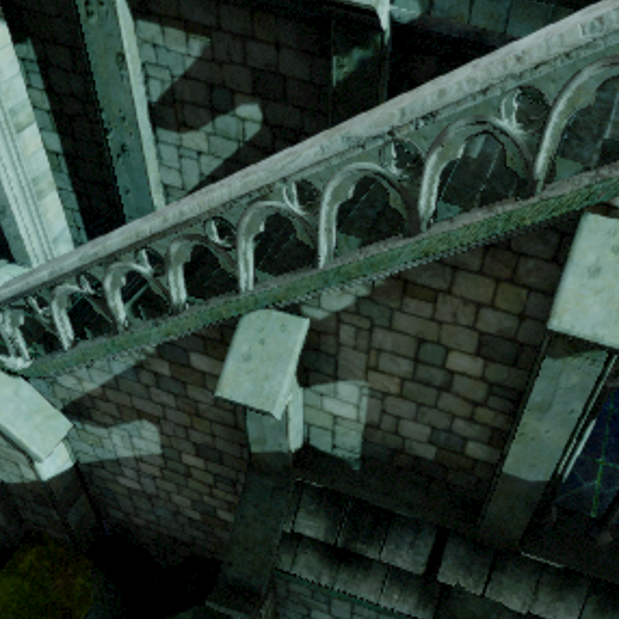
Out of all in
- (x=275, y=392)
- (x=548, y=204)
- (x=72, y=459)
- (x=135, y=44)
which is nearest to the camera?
(x=548, y=204)

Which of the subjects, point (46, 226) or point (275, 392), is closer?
point (275, 392)

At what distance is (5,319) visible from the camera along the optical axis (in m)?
9.90

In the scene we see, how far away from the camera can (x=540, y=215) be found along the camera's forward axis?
5619 mm

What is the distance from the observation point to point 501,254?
6.23 m

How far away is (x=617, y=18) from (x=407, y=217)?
91.1 inches

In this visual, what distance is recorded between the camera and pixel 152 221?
7.49 meters

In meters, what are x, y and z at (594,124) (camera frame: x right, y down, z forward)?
(2.45, -1.55, 5.93)

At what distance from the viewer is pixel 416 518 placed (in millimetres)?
8629

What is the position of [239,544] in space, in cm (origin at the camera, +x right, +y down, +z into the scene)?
(-94, 325, 933)

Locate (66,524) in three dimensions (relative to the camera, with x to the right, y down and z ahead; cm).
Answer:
(-417, 381, 1227)

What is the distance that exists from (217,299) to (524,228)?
3618mm

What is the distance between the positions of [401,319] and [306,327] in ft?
3.66

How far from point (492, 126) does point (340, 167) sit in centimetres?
140

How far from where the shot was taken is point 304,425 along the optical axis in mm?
8995

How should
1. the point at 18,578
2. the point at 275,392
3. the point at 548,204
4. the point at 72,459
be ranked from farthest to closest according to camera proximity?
the point at 72,459 > the point at 18,578 > the point at 275,392 > the point at 548,204

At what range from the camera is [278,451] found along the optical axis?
8832 mm

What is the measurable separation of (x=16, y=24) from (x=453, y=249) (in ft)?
23.3

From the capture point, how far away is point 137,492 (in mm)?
12057

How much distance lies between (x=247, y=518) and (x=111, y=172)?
5.33m

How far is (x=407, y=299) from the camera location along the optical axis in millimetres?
6991

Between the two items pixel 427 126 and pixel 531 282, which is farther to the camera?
pixel 531 282

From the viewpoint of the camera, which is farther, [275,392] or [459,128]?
[275,392]
